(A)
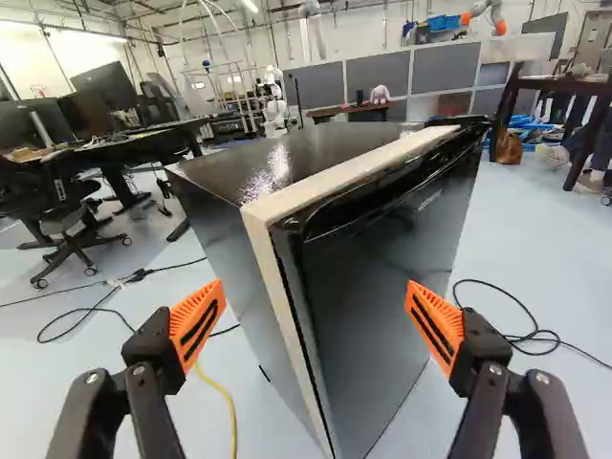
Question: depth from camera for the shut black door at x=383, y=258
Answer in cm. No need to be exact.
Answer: 29 cm

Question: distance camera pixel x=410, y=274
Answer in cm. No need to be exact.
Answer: 39 cm

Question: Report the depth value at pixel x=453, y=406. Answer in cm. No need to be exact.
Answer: 71 cm

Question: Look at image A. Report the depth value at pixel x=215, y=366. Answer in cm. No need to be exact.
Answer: 92 cm

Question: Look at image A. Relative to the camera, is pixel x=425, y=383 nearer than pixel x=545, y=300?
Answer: Yes

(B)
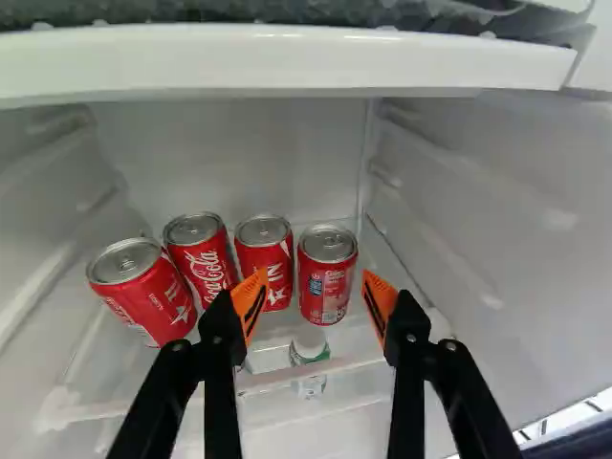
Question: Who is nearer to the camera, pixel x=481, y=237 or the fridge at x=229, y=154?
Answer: Pixel x=481, y=237

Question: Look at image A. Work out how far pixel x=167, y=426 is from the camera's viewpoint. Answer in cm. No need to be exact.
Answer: 8 cm

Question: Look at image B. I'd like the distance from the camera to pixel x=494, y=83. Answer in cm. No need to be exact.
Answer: 9 cm

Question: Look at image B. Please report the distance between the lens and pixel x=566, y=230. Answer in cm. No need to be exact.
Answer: 14 cm

